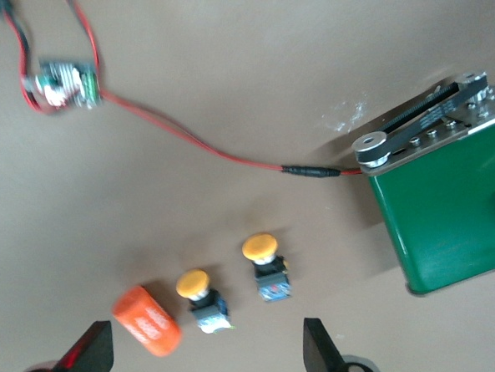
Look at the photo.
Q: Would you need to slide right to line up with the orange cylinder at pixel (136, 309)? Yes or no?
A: no
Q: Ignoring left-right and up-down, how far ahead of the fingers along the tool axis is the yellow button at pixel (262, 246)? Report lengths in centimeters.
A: 19.0
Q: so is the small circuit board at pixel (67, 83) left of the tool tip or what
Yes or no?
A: yes
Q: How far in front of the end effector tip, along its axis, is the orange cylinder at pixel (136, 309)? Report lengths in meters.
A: 0.204
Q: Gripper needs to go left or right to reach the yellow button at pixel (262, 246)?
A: right
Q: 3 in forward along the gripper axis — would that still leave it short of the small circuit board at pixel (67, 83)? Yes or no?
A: yes
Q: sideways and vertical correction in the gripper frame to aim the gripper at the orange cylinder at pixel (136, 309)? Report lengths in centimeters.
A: left: 9.9; down: 7.8
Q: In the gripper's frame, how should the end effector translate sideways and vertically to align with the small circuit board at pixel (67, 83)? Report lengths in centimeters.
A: left: 13.6; up: 15.9
